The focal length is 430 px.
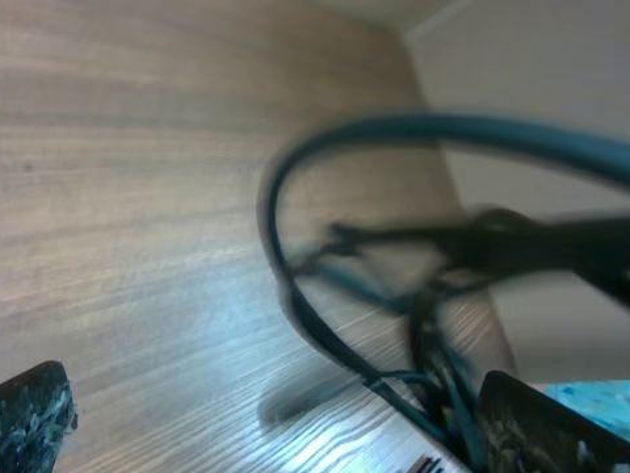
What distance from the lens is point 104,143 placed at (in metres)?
0.388

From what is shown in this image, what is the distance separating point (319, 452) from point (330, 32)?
2.123ft

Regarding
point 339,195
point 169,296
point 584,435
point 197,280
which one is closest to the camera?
point 584,435

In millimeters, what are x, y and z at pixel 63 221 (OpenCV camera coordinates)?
(-213, -13, 343)

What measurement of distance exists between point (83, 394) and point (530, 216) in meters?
0.823

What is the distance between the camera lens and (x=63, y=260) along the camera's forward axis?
33.5 cm

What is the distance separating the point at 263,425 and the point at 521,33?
2.699 ft

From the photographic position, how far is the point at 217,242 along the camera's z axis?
452 millimetres

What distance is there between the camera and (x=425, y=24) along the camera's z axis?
3.046ft

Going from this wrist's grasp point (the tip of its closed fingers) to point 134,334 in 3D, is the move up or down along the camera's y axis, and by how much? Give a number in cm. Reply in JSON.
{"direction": "down", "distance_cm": 5.2}

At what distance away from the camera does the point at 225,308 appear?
0.437 metres

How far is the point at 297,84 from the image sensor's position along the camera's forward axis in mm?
628

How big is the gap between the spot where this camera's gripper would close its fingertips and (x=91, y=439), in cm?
30.4

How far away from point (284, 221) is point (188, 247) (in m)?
0.145

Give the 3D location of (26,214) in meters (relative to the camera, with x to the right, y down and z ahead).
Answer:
(-0.233, -0.018, 0.324)

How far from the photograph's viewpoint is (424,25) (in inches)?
36.63

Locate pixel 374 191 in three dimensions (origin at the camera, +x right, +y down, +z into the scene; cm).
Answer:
(9.5, -7.3, 70.0)

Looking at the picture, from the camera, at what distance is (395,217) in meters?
0.725

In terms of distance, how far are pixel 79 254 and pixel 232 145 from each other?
0.743 ft

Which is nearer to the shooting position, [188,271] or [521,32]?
[188,271]

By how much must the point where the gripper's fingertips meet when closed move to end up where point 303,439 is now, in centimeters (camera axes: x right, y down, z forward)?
(-0.4, 18.9, 37.1)

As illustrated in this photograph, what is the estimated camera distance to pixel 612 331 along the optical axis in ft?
2.631

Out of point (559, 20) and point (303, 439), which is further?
point (559, 20)

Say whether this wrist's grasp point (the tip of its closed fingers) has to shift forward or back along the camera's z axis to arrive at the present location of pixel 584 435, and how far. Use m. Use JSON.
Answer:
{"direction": "back", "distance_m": 0.026}

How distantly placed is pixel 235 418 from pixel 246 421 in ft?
0.043

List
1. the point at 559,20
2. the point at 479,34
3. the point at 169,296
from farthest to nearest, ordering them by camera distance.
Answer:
1. the point at 479,34
2. the point at 559,20
3. the point at 169,296

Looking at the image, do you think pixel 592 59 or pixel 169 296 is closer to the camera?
pixel 169 296
